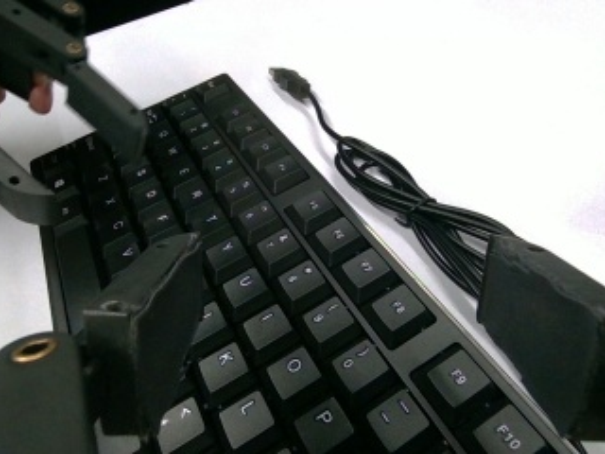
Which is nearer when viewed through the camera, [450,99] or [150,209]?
[150,209]

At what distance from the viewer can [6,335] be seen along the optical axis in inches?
7.05

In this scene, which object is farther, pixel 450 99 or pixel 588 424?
pixel 450 99

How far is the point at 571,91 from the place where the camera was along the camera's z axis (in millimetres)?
232

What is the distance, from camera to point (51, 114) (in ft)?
0.964

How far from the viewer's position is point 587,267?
0.534 feet

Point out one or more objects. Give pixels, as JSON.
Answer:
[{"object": "coiled black cable", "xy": [411, 203]}]

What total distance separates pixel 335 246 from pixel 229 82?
0.483ft

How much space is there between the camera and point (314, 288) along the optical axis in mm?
149

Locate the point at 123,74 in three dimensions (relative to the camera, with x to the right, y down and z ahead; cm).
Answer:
(-14.0, -11.9, 31.9)

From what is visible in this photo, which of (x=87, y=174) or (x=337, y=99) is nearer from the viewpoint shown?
(x=87, y=174)

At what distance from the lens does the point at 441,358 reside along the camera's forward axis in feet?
0.427

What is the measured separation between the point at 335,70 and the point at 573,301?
246mm

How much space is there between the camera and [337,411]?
4.80 inches

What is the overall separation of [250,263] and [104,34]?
32.3cm

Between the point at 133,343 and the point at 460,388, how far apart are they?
96 millimetres

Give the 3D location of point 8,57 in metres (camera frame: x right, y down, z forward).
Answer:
(-0.131, -0.075, 0.180)

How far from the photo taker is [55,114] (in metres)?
0.293
